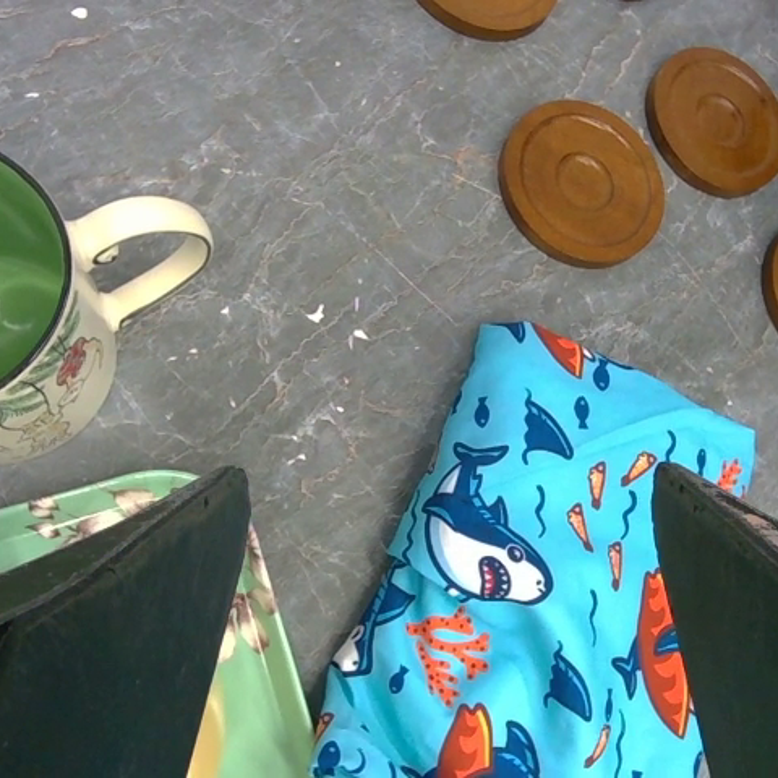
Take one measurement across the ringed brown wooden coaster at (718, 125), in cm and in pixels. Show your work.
Actual span: about 10.6 cm
Edges: (674, 58), (760, 187)
Apparent span = sqrt((760 - 674)^2 + (187 - 58)^2) = 155 px
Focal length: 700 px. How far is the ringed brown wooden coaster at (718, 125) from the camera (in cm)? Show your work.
Depth = focal length * actual span / apparent span = 700 * 10.6 / 155 = 47.9 cm
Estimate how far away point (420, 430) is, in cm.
37.5
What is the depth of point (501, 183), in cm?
41.8
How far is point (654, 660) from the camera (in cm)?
35.5
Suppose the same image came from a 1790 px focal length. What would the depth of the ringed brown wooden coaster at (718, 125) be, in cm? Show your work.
Depth = focal length * actual span / apparent span = 1790 * 10.6 / 155 = 122.4 cm
